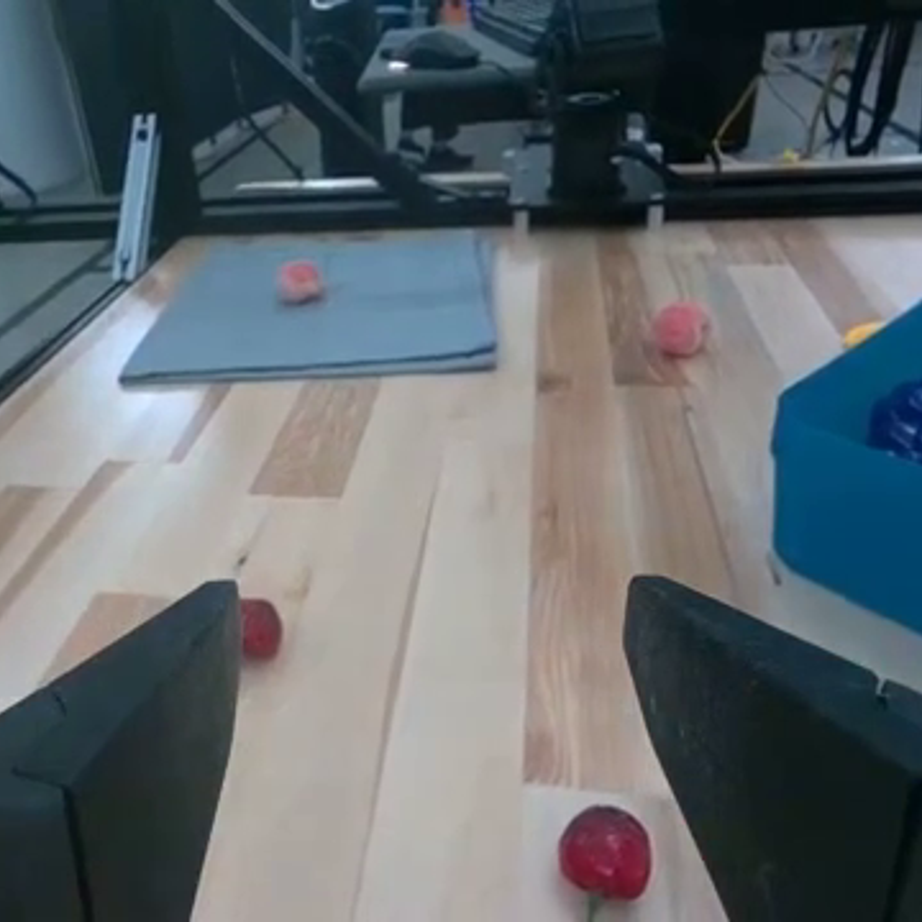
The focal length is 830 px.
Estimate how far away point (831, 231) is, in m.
0.63
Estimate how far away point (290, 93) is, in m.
0.68
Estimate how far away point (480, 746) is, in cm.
26.6
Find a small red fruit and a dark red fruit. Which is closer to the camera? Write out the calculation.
Small red fruit: at (605, 841), depth ≈ 21.5 cm
Dark red fruit: at (259, 615), depth ≈ 30.0 cm
Comparison: 21.5 < 30.0
Answer: small red fruit
